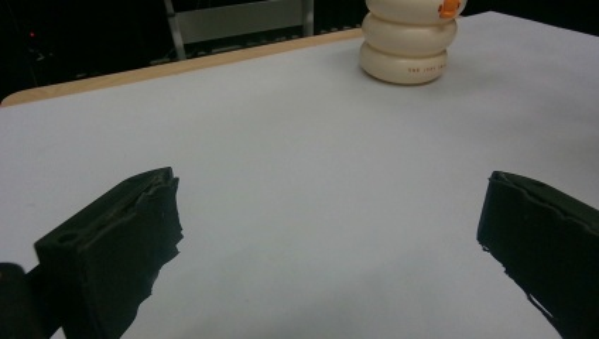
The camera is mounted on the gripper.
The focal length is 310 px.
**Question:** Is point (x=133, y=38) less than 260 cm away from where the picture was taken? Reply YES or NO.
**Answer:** YES

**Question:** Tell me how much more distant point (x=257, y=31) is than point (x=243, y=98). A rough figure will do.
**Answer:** The gap is 143 cm.

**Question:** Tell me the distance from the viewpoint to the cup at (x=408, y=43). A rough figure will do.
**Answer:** Approximately 32 cm.

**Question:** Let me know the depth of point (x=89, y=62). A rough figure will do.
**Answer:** 153 cm.

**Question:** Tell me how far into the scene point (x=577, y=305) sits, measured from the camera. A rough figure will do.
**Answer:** Somewhere near 6 cm.

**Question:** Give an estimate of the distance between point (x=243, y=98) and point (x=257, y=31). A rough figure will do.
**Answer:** Close to 161 cm.

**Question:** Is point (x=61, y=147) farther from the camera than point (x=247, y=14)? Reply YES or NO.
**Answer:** NO

